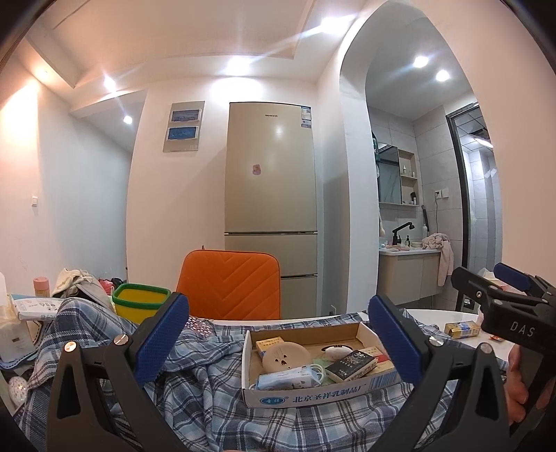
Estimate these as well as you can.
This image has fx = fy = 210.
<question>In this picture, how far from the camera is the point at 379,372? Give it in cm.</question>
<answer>22.7 cm.</answer>
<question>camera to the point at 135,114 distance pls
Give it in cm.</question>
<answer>188.9 cm.</answer>
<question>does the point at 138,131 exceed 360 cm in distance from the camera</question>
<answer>No.</answer>
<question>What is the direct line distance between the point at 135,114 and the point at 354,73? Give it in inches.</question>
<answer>95.8 in.</answer>
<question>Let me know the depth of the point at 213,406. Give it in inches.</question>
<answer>8.0 in.</answer>
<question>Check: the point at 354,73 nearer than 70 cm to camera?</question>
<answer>No.</answer>
